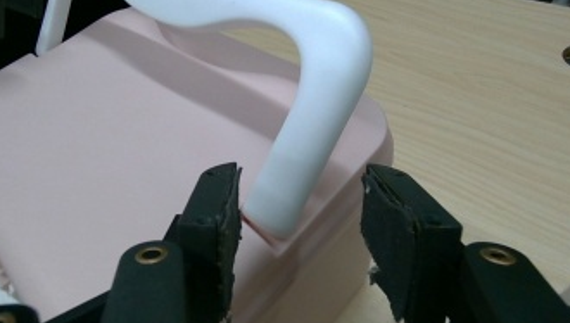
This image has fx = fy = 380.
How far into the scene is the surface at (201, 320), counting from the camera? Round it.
About 8 centimetres.

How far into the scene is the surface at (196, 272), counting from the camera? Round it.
About 7 centimetres.

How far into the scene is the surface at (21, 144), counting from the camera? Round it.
About 19 centimetres.

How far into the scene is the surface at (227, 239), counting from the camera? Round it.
About 8 centimetres.

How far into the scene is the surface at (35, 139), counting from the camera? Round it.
About 19 centimetres.

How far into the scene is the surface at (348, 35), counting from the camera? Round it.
About 12 centimetres.

